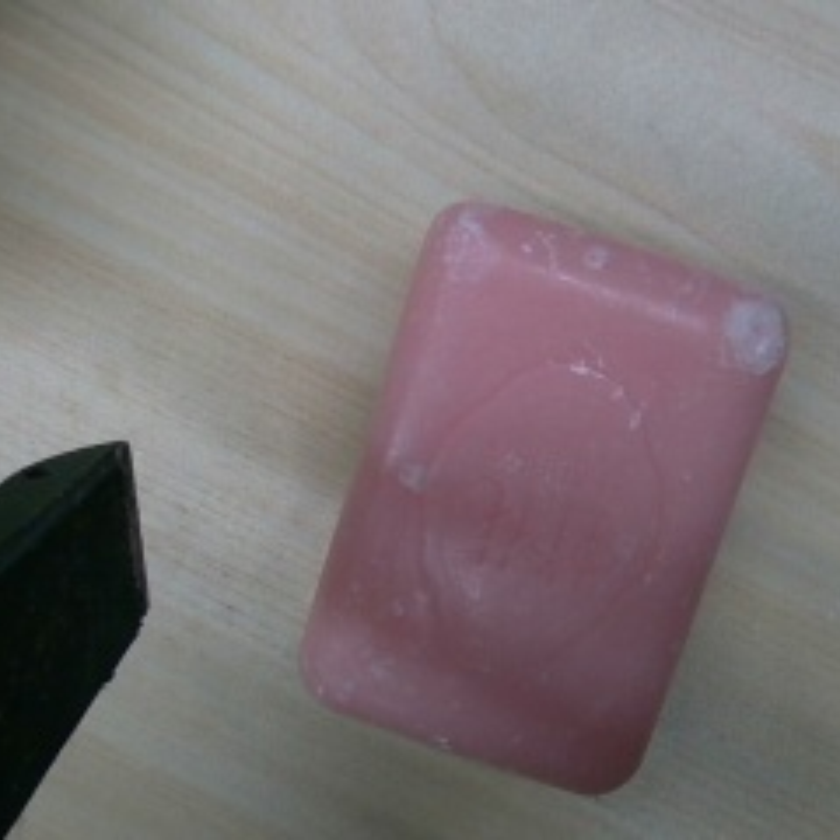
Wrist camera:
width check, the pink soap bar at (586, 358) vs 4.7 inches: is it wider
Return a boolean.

False

